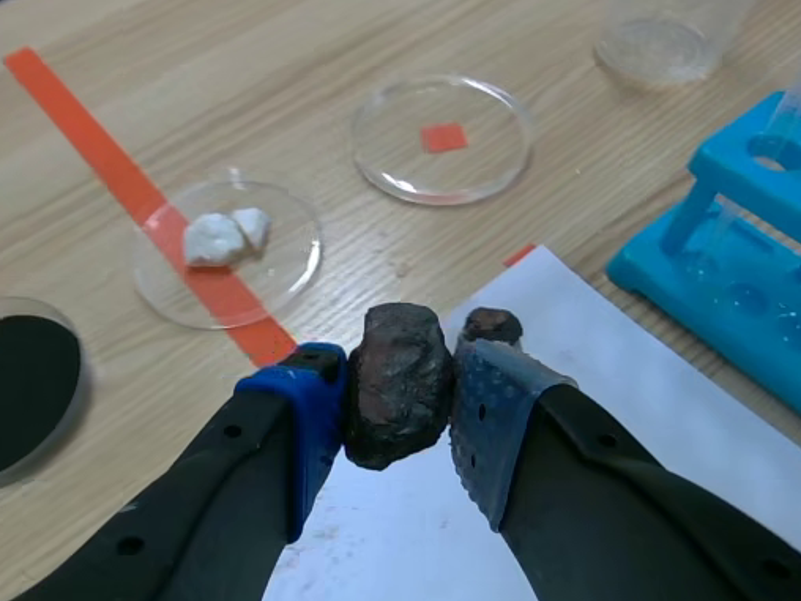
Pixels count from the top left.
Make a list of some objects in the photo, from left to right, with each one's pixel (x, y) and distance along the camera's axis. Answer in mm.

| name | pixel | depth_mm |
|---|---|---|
| white rock | [212, 238] | 284 |
| orange tape strip | [226, 297] | 282 |
| white rock | [254, 223] | 289 |
| clear petri dish | [259, 286] | 284 |
| clear petri dish | [432, 139] | 324 |
| clear test tube | [704, 265] | 256 |

